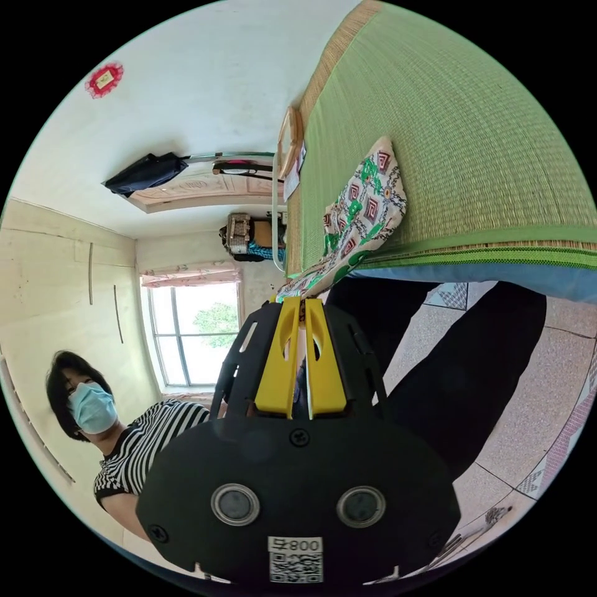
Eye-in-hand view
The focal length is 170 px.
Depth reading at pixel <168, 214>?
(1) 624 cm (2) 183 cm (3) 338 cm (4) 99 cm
(2) 183 cm
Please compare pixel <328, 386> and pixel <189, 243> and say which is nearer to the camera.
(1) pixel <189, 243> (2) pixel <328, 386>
(2) pixel <328, 386>
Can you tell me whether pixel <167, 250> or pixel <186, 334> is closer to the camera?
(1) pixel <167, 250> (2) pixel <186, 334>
(1) pixel <167, 250>
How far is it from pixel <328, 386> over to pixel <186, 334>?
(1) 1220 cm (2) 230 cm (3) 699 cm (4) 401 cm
(4) 401 cm
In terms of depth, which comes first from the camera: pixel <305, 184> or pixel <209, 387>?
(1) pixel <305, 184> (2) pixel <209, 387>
(1) pixel <305, 184>
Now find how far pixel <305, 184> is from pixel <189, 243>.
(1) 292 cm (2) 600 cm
(1) 292 cm
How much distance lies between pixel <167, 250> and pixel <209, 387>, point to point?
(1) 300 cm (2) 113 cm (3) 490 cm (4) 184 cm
(1) 300 cm
